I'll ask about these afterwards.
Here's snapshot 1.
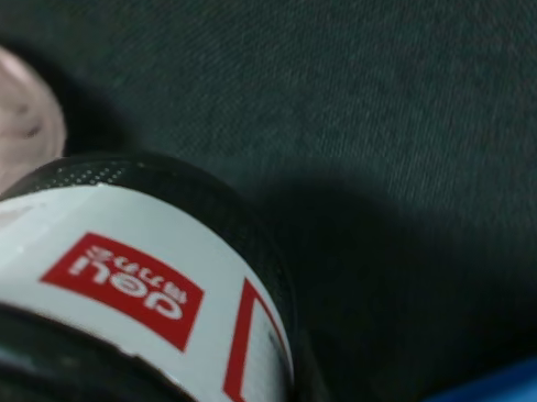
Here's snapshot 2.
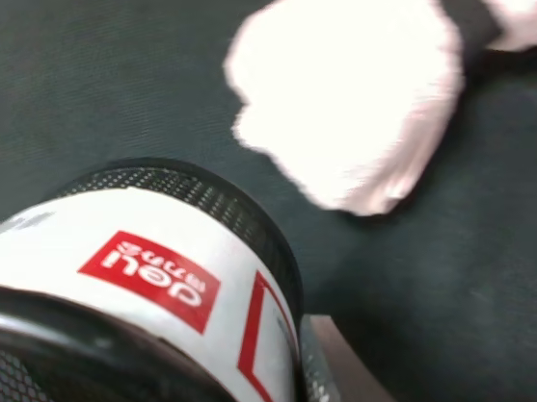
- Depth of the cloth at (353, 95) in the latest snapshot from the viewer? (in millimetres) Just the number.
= 240
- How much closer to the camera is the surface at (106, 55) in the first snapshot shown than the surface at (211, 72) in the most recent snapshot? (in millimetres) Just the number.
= 80
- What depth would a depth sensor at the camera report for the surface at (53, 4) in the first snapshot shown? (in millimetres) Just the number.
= 236
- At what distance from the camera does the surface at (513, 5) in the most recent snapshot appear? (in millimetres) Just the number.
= 243
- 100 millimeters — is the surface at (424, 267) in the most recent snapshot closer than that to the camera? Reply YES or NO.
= NO.
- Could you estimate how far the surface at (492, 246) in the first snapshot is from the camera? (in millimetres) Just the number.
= 234
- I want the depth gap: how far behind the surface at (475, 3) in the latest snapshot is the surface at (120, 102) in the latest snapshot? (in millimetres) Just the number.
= 82
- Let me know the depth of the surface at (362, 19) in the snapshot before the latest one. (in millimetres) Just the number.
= 228
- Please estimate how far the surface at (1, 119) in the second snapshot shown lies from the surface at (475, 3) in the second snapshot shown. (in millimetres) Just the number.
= 254
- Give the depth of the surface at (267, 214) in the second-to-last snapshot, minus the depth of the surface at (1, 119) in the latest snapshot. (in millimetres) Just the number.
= -95
